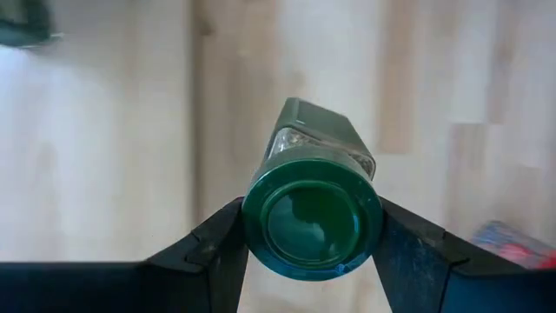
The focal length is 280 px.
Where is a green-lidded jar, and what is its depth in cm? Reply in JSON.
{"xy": [312, 220], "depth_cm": 8.5}
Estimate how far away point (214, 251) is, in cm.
6.3
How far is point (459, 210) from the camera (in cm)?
28.6
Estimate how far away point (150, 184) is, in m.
0.249
